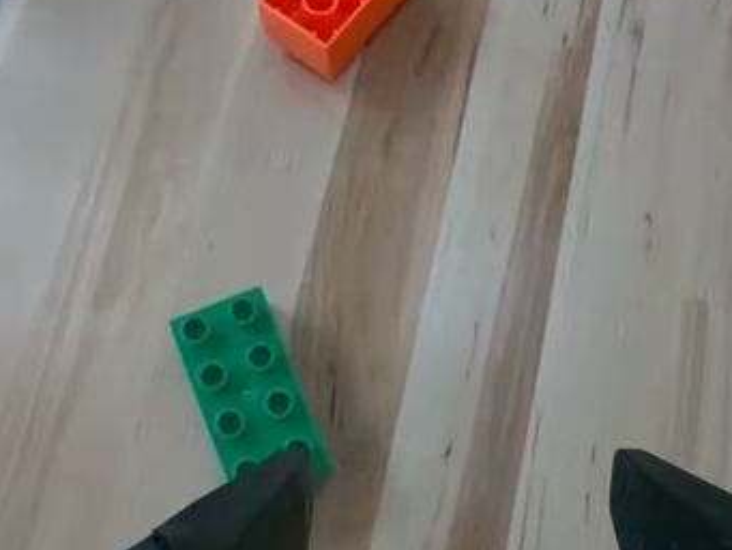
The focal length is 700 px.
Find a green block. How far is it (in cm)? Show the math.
Pixel: (250, 379)
Edges: (203, 416), (297, 379)
Apparent size = sqrt((297 - 203)**2 + (416 - 379)**2) = 101 px
Actual size ~ 3.1 cm
Distance = focal length * actual size / apparent size = 700 * 3.1 / 101 = 21.5 cm
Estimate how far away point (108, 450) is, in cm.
23.2
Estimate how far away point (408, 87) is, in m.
0.265
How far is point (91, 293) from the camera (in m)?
0.244
